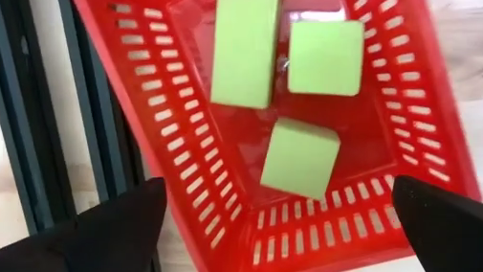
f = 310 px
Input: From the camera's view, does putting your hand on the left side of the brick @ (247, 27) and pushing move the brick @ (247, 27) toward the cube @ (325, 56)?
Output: yes
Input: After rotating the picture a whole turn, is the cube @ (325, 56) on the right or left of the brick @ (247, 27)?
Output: right
